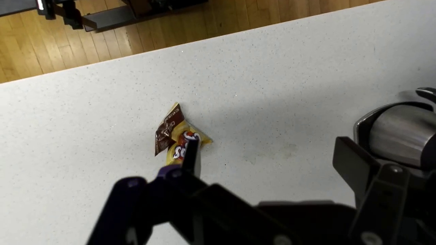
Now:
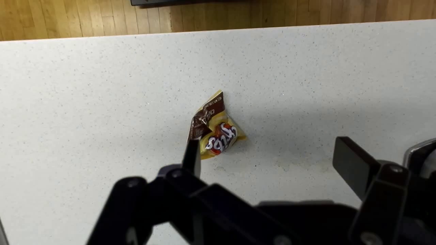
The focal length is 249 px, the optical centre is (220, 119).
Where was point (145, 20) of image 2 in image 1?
[103, 44]
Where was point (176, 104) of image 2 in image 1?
[139, 122]
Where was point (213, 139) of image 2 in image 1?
[179, 148]
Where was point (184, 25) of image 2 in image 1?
[142, 42]
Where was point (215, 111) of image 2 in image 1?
[175, 122]
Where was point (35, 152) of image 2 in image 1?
[9, 194]
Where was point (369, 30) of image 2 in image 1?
[298, 25]
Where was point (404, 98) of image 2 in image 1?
[341, 79]
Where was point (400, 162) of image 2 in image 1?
[352, 136]
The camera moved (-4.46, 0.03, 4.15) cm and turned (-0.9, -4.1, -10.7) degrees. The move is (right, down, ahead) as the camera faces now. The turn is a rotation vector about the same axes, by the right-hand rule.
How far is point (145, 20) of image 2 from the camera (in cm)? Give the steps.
In image 1: (103, 44)
Lens distortion: small
With the camera's turn undone = (103, 44) rotated by (0.9, 4.1, 10.7) degrees = (139, 24)
Shift in x = 139 − 145 = -6 px, too small to triangulate
Estimated depth ≈ 129.0 cm
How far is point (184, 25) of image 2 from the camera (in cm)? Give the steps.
In image 1: (142, 42)
Lens distortion: small
With the camera's turn undone = (142, 42) rotated by (0.9, 4.1, 10.7) degrees = (176, 28)
Shift in x = 176 − 184 = -8 px, too small to triangulate
Estimated depth ≈ 130.0 cm
